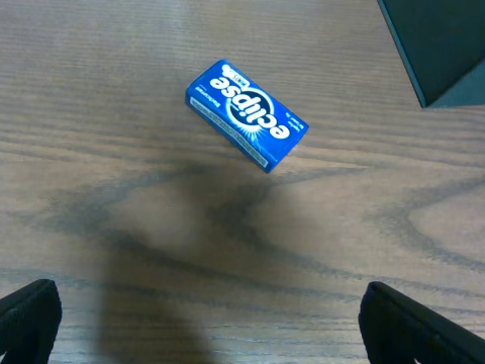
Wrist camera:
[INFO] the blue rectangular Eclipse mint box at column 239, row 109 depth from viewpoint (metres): 0.210
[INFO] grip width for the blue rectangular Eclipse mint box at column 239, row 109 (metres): 0.039
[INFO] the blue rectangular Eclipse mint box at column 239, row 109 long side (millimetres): 76
